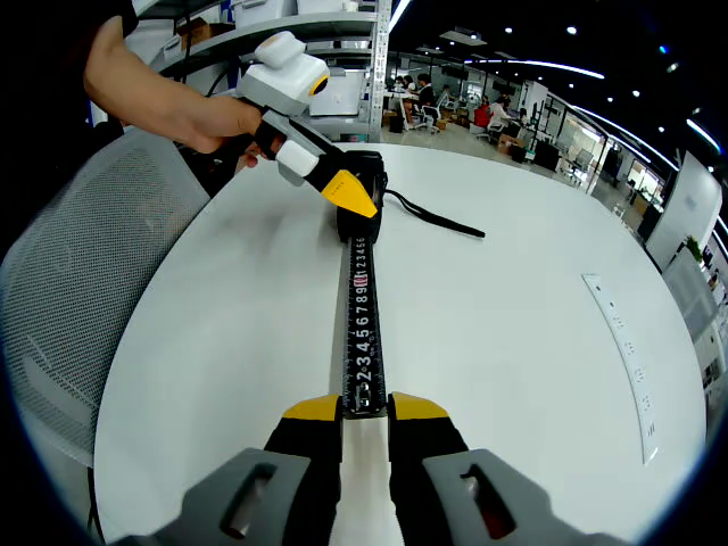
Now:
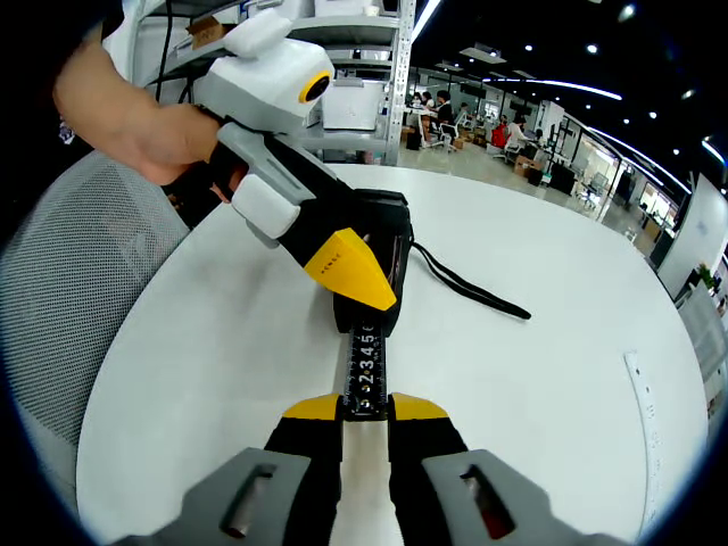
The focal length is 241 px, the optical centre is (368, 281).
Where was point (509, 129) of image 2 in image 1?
[491, 108]
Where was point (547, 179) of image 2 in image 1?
[531, 156]
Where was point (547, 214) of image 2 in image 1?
[512, 176]
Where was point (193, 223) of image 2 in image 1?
[211, 194]
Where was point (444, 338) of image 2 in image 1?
[414, 246]
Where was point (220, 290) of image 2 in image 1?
[247, 230]
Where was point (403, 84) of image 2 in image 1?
[382, 72]
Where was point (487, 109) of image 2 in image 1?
[470, 90]
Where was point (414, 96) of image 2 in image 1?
[396, 80]
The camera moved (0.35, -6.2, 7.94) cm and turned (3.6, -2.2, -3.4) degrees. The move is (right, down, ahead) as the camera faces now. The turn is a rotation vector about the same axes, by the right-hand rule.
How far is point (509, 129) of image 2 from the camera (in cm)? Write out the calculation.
Match in image 1: (491, 108)
Lens distortion: too large to triangulate
Depth ≈ 361.5 cm
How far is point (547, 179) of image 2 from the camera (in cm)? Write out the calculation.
Match in image 1: (531, 156)
Lens distortion: too large to triangulate
Depth ≈ 331.2 cm
